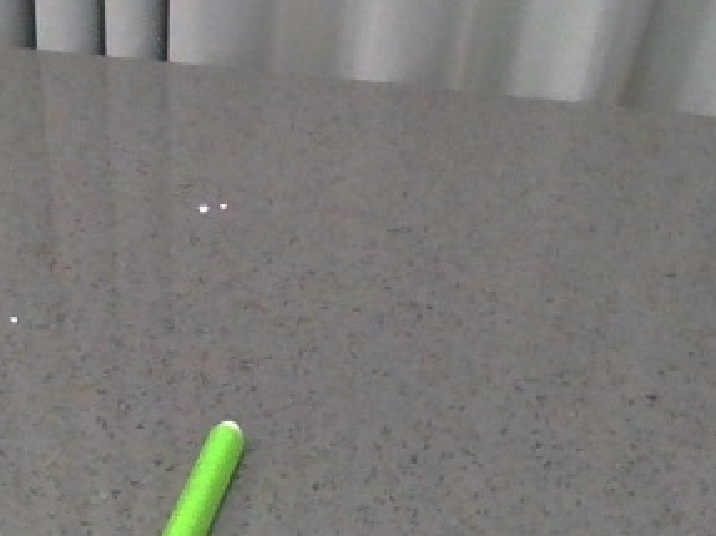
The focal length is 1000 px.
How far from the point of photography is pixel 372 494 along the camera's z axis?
0.40 metres

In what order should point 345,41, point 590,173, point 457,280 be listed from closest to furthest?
point 457,280 < point 590,173 < point 345,41

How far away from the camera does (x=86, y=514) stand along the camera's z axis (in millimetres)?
373

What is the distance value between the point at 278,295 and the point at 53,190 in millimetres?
159

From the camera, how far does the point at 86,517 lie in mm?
373

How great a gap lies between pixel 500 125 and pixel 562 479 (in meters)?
0.33

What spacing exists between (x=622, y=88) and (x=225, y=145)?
1.018 feet

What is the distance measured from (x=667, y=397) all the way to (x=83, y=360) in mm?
265

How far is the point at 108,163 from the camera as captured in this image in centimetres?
59.5

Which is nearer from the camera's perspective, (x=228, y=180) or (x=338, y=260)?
(x=338, y=260)

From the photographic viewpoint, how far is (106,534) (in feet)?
1.21

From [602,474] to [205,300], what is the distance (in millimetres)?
200

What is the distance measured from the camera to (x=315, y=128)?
660 mm

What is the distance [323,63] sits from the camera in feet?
2.40

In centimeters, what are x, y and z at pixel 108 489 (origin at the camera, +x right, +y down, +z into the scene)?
(-9.8, 8.7, 38.5)

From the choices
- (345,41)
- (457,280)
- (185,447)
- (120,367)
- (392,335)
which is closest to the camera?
(185,447)

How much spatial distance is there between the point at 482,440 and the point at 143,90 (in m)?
0.38

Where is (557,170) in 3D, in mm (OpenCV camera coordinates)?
(124, -62, 639)

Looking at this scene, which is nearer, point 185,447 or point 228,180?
point 185,447

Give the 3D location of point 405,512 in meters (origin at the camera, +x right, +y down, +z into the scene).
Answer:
(0.018, 0.094, 0.392)

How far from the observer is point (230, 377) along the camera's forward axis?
44.6cm

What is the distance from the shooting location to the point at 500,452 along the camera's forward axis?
0.43m

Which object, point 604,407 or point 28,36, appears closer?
point 604,407
